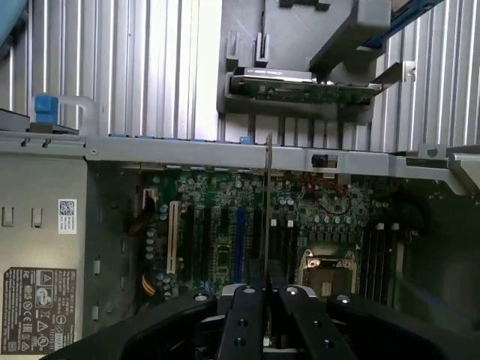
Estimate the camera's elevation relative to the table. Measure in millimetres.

around 382 mm

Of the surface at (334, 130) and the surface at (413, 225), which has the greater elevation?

the surface at (413, 225)

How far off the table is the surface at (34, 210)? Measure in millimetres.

around 161 mm

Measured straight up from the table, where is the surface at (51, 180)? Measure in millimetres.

around 162 mm

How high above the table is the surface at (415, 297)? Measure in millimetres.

around 51 mm

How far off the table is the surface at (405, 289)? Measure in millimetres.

around 33 mm

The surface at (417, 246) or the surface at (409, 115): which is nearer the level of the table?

the surface at (409, 115)

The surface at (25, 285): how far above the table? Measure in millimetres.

around 160 mm

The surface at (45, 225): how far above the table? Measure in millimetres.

around 161 mm

